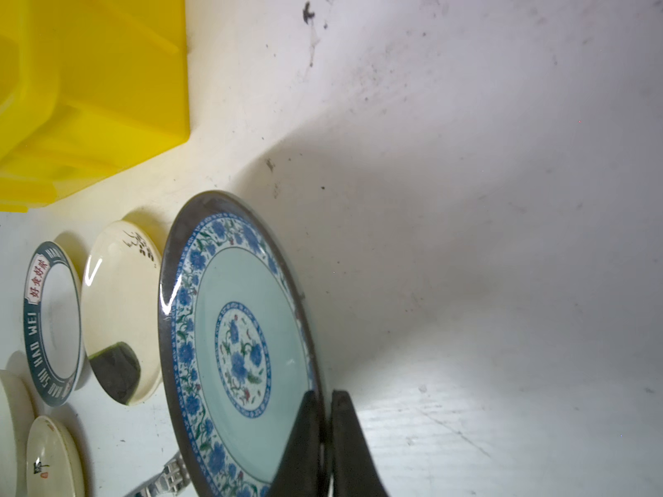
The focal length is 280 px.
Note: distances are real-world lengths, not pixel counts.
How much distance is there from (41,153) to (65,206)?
0.19m

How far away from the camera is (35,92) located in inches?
5.19

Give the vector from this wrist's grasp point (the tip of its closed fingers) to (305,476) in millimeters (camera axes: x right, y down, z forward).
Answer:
(-2, -4, -35)

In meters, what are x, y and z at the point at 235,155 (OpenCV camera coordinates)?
(-0.069, -0.062, 0.197)

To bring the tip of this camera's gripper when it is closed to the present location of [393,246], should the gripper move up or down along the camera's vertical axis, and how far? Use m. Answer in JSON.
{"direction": "up", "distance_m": 0.051}

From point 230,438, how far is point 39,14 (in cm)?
22.3

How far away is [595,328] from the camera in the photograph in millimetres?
109

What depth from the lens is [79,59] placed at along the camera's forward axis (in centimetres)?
14.8

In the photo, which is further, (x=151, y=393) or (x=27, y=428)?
(x=27, y=428)

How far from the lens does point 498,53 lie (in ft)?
0.41

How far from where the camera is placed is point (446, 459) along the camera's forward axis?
13.4 cm

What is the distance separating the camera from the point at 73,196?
1.084ft

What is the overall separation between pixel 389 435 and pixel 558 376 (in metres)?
0.08

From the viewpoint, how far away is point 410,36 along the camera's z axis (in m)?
0.14

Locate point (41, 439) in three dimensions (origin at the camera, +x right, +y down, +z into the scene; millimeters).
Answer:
(-373, 229, 347)

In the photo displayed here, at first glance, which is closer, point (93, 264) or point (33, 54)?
point (33, 54)

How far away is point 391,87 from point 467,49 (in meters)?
0.04

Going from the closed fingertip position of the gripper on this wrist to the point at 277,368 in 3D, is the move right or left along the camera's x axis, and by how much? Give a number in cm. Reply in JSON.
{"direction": "left", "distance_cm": 2.0}

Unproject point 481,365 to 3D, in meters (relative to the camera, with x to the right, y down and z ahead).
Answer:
(0.066, 0.049, 0.127)

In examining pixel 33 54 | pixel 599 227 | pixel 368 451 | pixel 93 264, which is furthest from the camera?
pixel 93 264

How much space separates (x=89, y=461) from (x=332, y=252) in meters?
0.38

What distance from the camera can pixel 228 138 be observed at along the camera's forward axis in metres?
0.20

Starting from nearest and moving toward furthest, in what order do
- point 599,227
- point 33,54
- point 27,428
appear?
point 599,227, point 33,54, point 27,428

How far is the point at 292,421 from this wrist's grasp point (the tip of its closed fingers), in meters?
0.03

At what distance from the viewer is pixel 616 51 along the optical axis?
10.6 cm

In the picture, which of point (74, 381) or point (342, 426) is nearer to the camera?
point (342, 426)

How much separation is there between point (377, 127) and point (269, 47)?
98 mm
